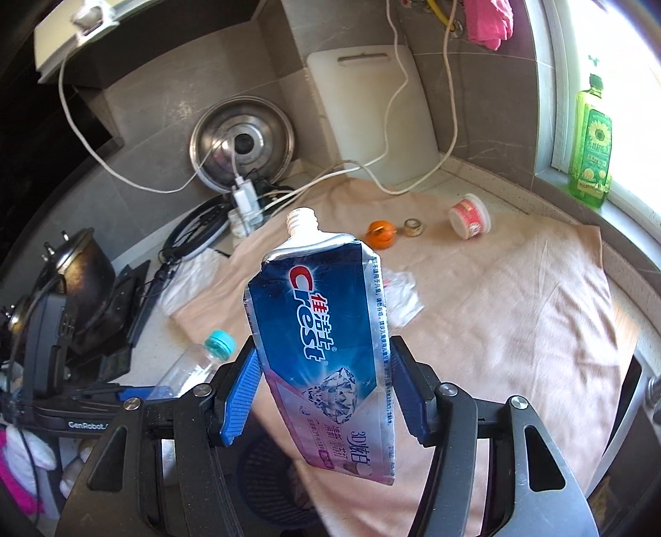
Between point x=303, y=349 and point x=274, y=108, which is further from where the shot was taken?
Point x=274, y=108.

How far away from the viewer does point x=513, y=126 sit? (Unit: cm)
33.1cm.

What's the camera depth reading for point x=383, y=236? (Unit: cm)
39.0cm.

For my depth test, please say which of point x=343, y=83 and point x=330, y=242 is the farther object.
Point x=343, y=83.

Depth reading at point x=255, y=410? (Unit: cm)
25.8cm.

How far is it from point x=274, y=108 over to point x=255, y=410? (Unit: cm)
73.1cm.

